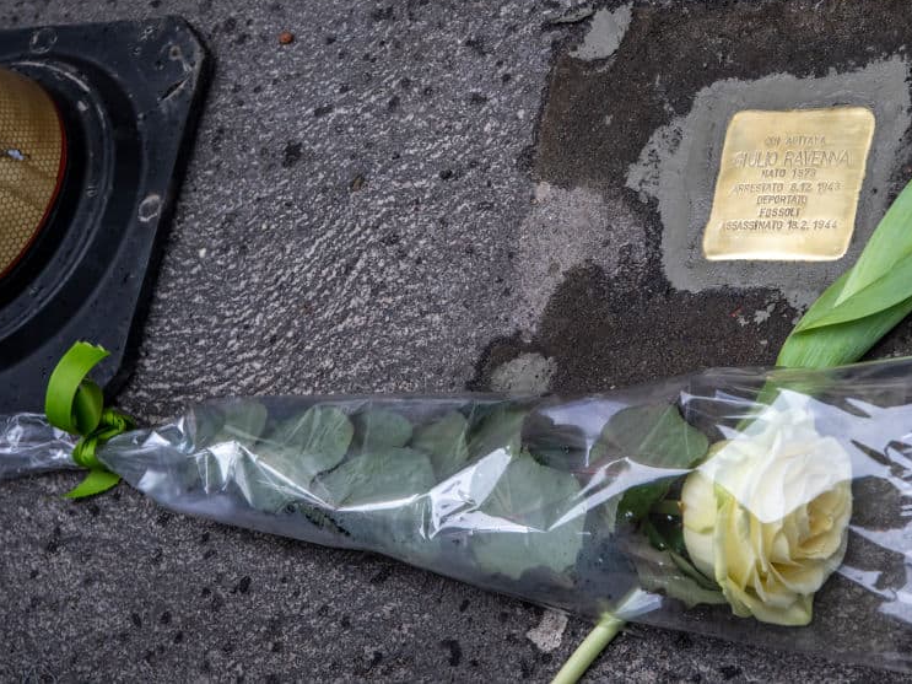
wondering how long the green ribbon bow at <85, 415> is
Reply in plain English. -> The length of the green ribbon bow at <85, 415> is about 10.6 cm.
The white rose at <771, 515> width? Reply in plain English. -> A grasp on the white rose at <771, 515> requires a jaw opening of about 11.3 cm.
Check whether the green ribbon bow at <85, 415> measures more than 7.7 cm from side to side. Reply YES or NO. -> NO
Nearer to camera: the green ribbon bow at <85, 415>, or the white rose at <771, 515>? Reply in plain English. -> Between the green ribbon bow at <85, 415> and the white rose at <771, 515>, the one closer to the camera is the white rose.
